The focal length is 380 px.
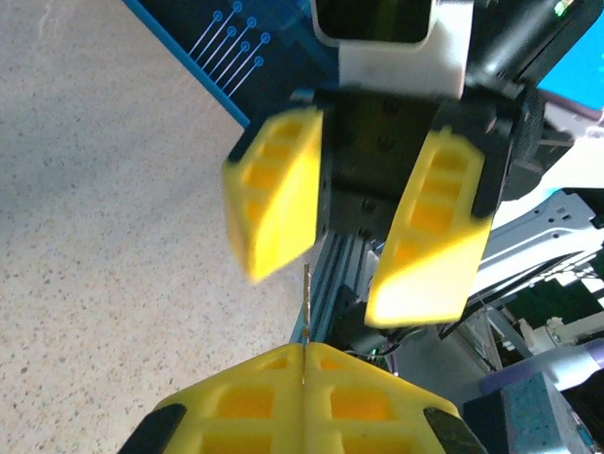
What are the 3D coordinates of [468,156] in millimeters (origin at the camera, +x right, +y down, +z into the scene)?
(51, -22, 117)

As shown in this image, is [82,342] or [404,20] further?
[82,342]

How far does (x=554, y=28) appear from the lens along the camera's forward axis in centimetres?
18.0

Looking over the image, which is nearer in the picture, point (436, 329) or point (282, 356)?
point (282, 356)

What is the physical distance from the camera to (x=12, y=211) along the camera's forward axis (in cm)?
31.2

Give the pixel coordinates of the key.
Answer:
[304, 304]

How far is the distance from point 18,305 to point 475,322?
1071 mm

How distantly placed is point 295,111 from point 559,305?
1.462 meters

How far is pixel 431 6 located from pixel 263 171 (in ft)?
0.253

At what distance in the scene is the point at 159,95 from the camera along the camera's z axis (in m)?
0.572

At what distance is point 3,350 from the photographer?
0.254 meters

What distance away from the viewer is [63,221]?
0.341 m

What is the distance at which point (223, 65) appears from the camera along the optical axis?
2.439 feet

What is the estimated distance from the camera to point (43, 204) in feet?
1.102

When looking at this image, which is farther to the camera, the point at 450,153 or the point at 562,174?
the point at 562,174

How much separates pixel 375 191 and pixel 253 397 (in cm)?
11.5

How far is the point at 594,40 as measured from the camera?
0.583 m

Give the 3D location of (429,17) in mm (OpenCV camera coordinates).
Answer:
(42, -69, 124)
